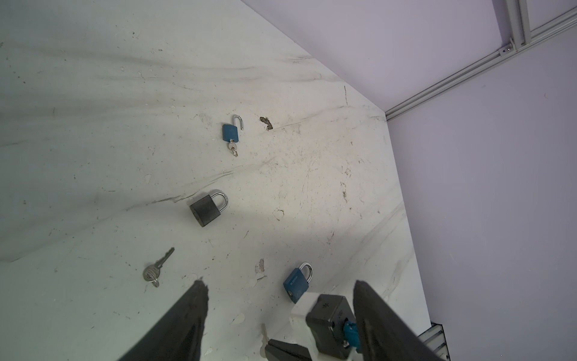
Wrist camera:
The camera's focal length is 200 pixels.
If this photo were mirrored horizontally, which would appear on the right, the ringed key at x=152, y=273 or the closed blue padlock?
The ringed key.
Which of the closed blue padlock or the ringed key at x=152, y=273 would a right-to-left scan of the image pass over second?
The ringed key.
